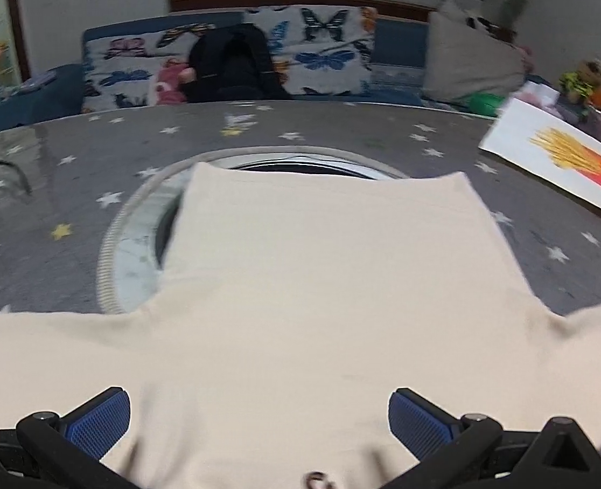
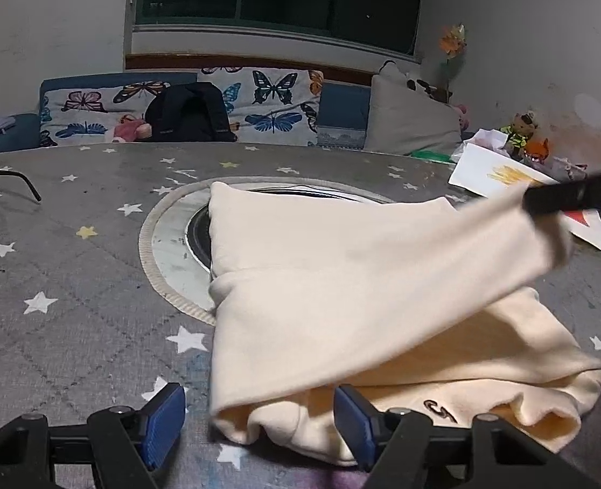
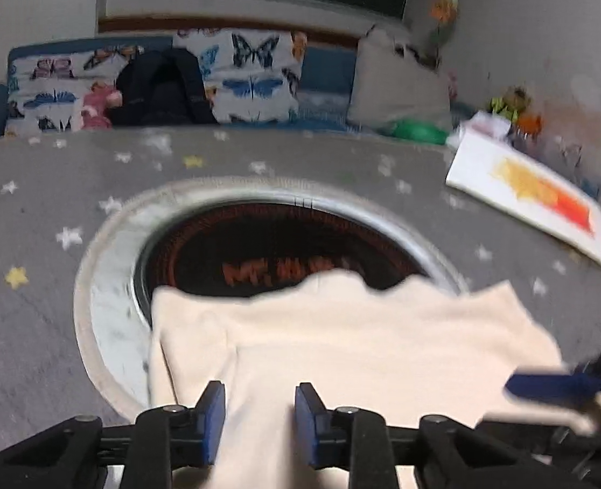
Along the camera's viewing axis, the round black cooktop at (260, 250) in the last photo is 32.5 cm out.
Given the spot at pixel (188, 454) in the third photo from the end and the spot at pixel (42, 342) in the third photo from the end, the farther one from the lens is the spot at pixel (42, 342) in the third photo from the end.
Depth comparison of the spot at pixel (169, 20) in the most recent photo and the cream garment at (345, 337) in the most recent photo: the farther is the spot at pixel (169, 20) in the most recent photo.
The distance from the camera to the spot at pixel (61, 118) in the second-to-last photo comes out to 151.8 cm.
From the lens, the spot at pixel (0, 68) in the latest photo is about 141.1 cm away.
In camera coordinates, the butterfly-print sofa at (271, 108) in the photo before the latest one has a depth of 182.8 cm.
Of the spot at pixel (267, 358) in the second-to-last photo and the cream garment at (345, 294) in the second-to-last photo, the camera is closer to the spot at pixel (267, 358) in the second-to-last photo.
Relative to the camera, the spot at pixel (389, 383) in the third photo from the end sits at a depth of 20.7 cm.
